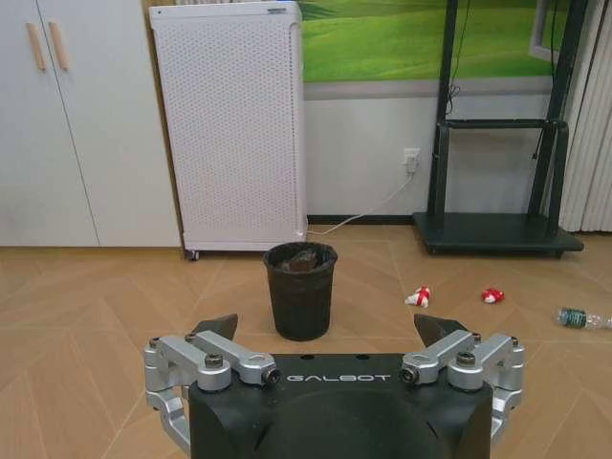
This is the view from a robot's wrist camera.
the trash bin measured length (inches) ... 13
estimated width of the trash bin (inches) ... 8
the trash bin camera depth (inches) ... 44
